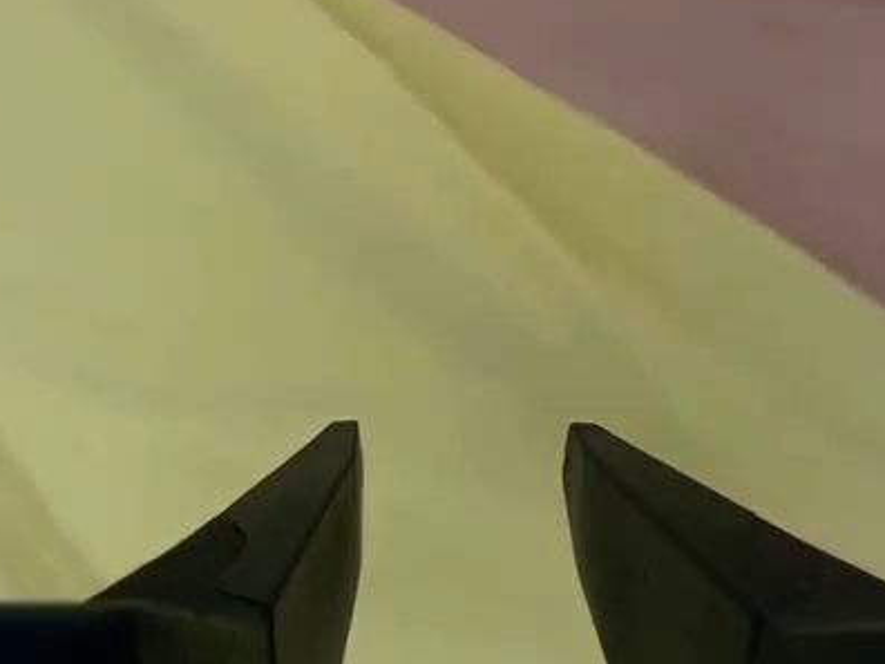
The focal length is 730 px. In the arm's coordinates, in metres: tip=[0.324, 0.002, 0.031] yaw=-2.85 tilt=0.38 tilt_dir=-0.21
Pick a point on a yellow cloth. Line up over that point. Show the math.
Yellow cloth: pixel (132, 213)
Spot straight below the gripper: (516, 376)
Error right in the picture ≈ -0.092 m
Error up in the picture ≈ 0.032 m
Picture right, in the arm's axes = (cos(yaw), sin(yaw)) = (cos(-2.85), sin(-2.85)) = (-0.958, -0.287)
Picture up, in the arm's axes = (-sin(yaw), cos(yaw)) = (0.287, -0.958)
Move = error right × picture right + error up × picture up = -0.092 × (-0.958, -0.287) + 0.032 × (0.287, -0.958) = (0.097, -0.004) m
Goal = tip + move = (0.324, 0.002) + (0.097, -0.004) = (0.421, -0.002) m
Distance to move = √(0.097² + (-0.004)²) = 0.097 m
Lined up before moving (within 0.02 m)? 0.097 ≥ 0.02, so no
